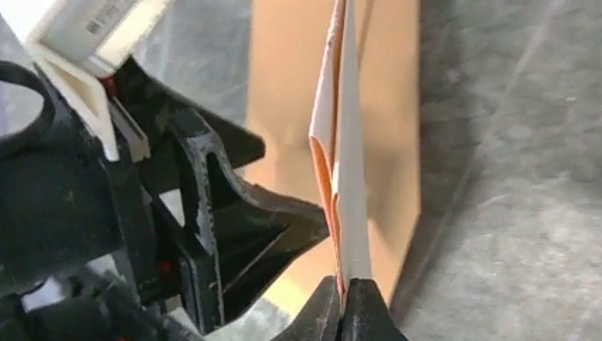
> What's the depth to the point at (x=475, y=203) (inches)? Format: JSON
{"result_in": 10.4}
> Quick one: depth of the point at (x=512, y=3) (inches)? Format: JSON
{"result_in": 9.5}
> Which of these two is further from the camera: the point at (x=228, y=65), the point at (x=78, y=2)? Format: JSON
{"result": "point at (x=228, y=65)"}
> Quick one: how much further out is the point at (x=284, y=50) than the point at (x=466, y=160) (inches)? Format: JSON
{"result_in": 3.4}
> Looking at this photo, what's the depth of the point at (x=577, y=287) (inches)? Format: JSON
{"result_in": 9.1}
